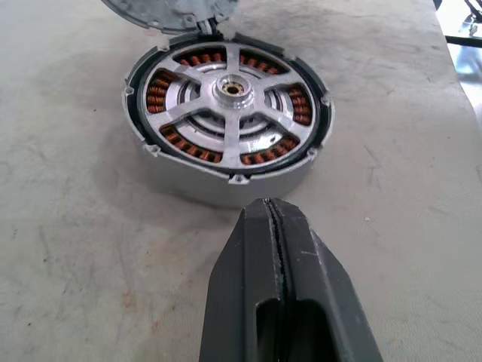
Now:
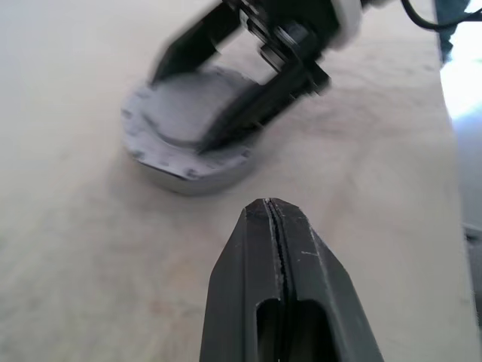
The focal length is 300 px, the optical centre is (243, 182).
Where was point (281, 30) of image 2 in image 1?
out of view
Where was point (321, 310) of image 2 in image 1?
on the gripper
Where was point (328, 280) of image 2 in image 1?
on the gripper
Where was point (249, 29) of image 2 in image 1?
out of view
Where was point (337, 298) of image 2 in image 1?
on the gripper
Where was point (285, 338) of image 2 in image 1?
on the gripper
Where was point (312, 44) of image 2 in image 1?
out of view
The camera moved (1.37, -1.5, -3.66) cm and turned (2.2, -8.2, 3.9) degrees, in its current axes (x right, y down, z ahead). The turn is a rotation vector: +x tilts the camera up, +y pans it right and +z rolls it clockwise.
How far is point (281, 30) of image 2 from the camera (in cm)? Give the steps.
In image 1: out of view, so can't triangulate
Depth by eye ~ 15.3 cm
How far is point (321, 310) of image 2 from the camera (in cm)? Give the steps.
In image 1: it moves with the camera, so can't triangulate
Depth by eye ~ 5.6 cm
